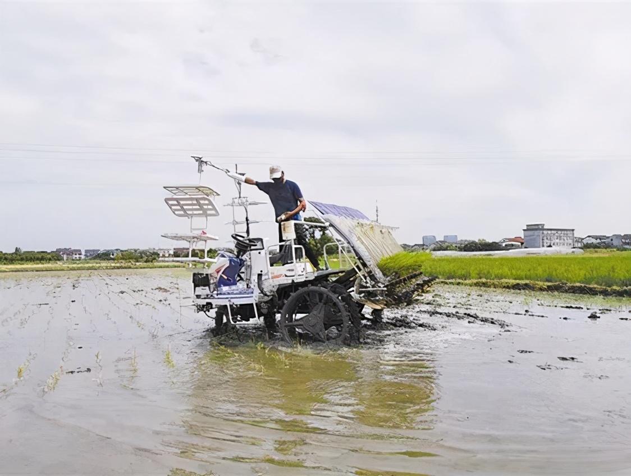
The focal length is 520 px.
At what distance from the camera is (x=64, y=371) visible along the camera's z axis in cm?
661

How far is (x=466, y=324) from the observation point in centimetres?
996

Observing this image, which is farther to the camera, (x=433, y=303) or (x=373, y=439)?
(x=433, y=303)

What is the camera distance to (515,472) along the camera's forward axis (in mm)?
3508

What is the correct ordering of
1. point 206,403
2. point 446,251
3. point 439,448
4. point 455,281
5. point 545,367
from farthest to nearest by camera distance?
point 446,251 > point 455,281 > point 545,367 > point 206,403 > point 439,448

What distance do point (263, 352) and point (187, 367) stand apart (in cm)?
126

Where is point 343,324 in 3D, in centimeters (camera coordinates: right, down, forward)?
(42, 131, 786)

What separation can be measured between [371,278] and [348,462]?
489 centimetres

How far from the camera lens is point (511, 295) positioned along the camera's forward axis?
14789 millimetres

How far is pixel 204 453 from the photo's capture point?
3.86m

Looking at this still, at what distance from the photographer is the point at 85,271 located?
36.5 metres

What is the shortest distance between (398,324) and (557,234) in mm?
65773

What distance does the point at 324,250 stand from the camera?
8828mm

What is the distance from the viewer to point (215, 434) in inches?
168

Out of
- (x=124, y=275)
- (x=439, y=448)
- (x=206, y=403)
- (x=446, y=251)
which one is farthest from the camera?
(x=446, y=251)

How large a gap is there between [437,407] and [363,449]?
128 centimetres

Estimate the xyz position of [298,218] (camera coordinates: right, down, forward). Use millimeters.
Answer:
(-273, -329, 8555)

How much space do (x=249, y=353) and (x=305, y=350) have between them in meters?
0.83

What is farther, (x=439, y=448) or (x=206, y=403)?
(x=206, y=403)

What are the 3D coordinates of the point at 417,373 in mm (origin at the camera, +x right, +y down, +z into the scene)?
(1209, 1609, 6152)

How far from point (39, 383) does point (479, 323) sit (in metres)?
7.56

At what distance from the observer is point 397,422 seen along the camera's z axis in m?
4.46

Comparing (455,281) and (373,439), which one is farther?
(455,281)
